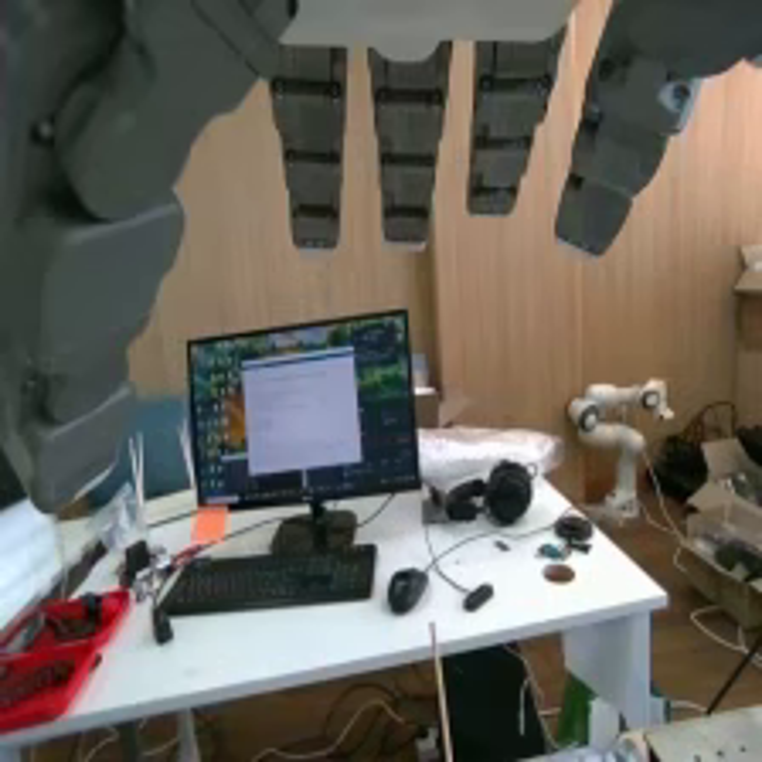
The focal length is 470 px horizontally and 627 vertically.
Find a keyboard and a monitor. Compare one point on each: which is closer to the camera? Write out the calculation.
Keyboard: pixel (209, 586), depth ≈ 97.3 cm
Monitor: pixel (314, 413), depth ≈ 110.1 cm
Comparison: 97.3 < 110.1
Closer to the camera: keyboard
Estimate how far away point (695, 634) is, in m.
1.826
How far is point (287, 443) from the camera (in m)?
1.105
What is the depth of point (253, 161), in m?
2.628
